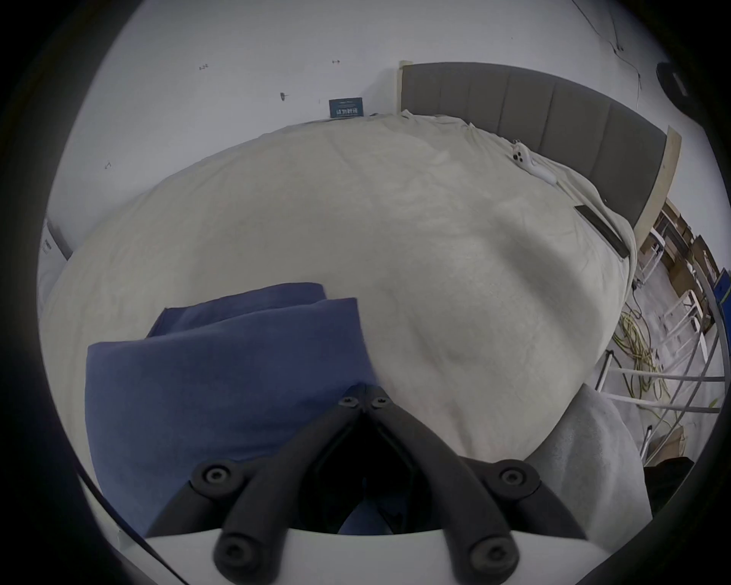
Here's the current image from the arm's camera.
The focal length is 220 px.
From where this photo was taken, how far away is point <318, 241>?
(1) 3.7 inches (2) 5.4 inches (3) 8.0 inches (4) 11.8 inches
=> 3
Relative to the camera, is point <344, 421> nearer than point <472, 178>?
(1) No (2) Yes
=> 2
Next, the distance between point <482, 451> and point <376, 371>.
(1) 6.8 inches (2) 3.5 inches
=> 2
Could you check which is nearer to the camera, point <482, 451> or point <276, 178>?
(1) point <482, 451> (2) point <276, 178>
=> 1
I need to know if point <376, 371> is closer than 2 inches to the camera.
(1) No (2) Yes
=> 1
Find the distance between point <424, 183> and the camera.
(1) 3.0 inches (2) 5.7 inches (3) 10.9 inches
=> 3
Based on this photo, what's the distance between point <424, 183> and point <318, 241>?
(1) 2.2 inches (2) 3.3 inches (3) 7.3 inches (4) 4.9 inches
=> 3
